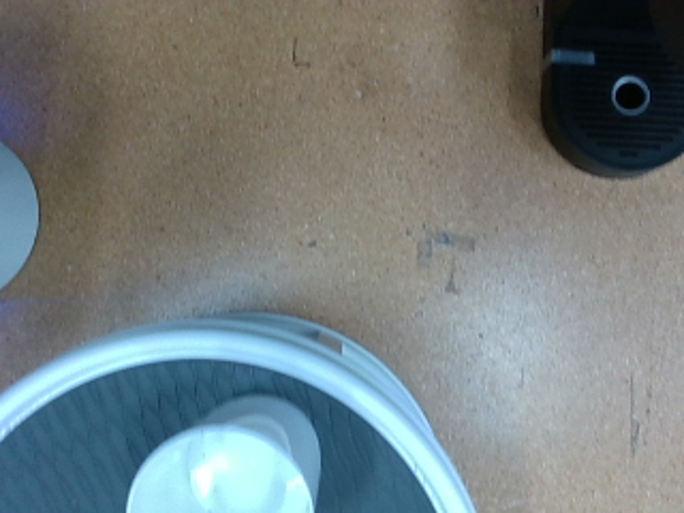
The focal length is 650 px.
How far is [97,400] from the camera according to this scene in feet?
1.098

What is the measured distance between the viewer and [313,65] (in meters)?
0.523

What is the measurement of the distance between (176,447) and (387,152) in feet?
1.056

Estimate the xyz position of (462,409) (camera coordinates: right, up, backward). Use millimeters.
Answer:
(85, -118, -505)

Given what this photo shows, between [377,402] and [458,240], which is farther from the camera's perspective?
[458,240]

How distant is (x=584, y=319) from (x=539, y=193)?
10.4cm

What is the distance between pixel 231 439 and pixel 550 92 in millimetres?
367

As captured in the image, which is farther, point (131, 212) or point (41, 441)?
point (131, 212)

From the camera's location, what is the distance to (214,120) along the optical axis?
0.521m

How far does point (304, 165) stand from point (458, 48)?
0.505 feet

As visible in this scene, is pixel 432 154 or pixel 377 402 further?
pixel 432 154

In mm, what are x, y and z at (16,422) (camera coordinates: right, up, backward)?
(-169, -84, -332)

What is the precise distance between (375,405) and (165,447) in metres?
0.110

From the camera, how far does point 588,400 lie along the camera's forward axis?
0.505m

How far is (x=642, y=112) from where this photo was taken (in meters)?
0.488

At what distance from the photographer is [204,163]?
518mm

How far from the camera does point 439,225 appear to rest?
0.514 metres

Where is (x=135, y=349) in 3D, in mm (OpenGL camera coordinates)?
(-108, -47, -327)

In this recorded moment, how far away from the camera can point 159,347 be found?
32.7 cm

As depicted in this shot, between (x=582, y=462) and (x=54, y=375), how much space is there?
380mm

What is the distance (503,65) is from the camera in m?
0.521
